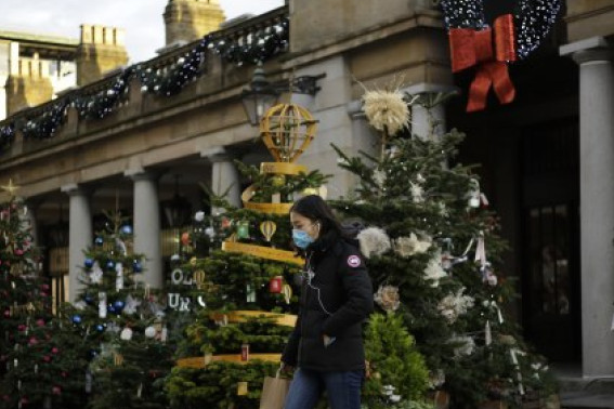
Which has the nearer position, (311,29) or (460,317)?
(460,317)

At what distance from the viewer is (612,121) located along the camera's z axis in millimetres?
15960

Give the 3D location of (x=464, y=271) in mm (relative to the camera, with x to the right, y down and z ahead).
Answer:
(1628, 690, 12128)

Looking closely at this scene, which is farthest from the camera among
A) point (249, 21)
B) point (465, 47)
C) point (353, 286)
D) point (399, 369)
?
point (249, 21)

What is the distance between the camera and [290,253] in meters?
10.5

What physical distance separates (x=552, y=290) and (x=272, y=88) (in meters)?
8.19

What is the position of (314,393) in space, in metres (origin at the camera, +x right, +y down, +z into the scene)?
(0.05, 1.22, 7.52)

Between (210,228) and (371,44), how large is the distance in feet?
22.2

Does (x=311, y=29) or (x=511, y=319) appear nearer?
(x=511, y=319)

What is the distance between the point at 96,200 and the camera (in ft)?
123

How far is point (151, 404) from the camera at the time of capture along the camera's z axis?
11.2 meters

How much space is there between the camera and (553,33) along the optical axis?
65.0ft

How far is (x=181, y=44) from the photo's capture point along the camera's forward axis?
26.8 metres

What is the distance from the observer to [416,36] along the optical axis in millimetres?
19117

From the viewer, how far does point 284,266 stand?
10496 mm

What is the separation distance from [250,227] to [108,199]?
89.5ft

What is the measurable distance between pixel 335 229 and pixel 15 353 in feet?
46.2

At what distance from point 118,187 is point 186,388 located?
23.8 m

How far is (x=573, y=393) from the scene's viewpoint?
608 inches

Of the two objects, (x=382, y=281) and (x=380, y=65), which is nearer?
(x=382, y=281)

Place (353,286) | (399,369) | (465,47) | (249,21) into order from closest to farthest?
(353,286) → (399,369) → (465,47) → (249,21)

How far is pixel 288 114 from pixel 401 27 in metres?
7.70

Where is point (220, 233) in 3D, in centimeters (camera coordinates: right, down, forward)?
(-90, 30, 1220)
